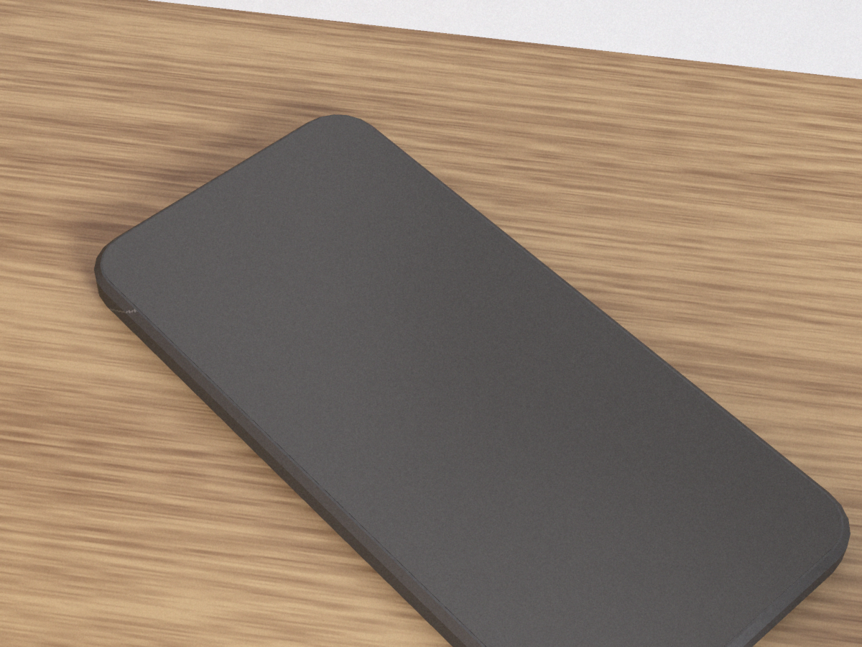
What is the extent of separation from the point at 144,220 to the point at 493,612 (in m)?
0.129

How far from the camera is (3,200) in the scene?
1.254 ft

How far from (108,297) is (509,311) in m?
0.086

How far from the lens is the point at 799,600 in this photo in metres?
0.317

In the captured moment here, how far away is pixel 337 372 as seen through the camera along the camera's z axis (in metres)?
0.343

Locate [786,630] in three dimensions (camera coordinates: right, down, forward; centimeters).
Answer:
(6.7, 5.8, 31.7)

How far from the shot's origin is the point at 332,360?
34.5 centimetres

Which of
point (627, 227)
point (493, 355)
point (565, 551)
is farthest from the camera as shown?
point (627, 227)

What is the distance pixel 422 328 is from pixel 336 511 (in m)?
0.048

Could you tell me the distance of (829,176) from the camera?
1.289 feet

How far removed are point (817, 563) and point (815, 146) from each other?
0.121 m

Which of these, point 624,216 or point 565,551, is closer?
point 565,551

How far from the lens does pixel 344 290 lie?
1.170ft

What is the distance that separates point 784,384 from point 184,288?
0.422 feet

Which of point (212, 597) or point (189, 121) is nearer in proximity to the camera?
point (212, 597)

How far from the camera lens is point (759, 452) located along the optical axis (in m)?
0.333

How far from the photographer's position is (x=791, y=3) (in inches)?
74.19

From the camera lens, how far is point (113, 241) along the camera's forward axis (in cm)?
36.4

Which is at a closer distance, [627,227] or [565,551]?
[565,551]

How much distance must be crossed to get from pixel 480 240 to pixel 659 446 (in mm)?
64

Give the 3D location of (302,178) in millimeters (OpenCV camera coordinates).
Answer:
(-29, -33, 377)

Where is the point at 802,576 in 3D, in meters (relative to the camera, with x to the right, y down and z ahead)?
(0.070, 0.048, 0.315)

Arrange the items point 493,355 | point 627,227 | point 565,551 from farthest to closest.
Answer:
1. point 627,227
2. point 493,355
3. point 565,551
